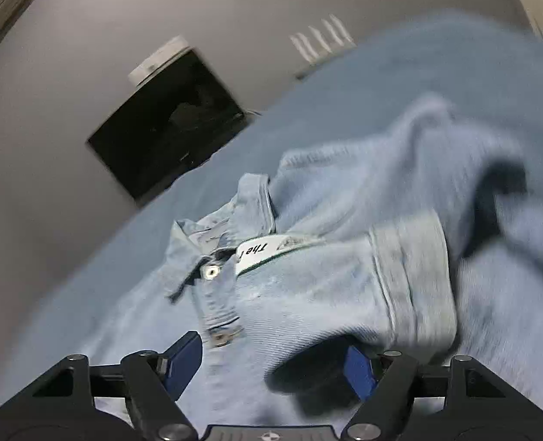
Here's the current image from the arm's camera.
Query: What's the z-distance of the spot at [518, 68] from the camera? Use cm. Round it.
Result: 27 cm
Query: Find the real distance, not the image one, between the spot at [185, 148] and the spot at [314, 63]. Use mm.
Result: 850 mm
